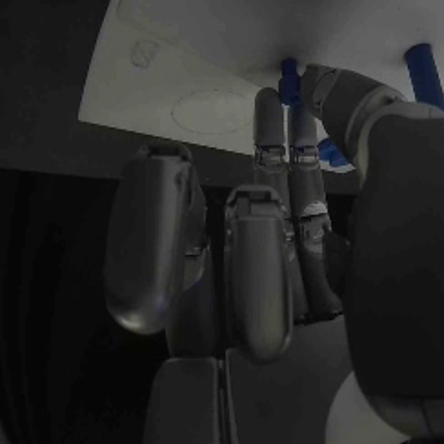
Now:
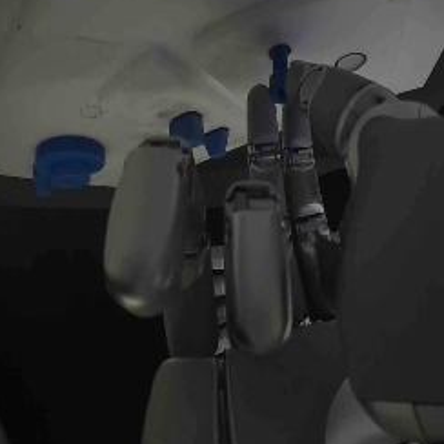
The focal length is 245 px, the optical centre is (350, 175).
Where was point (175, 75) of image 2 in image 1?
out of view
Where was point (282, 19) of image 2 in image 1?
out of view
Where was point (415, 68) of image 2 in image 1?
out of view
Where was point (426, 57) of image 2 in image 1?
out of view
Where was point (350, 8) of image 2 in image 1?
out of view
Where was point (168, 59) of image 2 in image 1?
out of view
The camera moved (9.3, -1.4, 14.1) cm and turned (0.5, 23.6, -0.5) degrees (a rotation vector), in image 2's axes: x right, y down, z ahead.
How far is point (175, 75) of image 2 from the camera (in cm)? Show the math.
Match in image 1: out of view, so can't triangulate
Depth ~ 10.9 cm
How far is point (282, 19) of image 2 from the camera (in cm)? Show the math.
Match in image 1: out of view, so can't triangulate
Depth ~ 10.1 cm
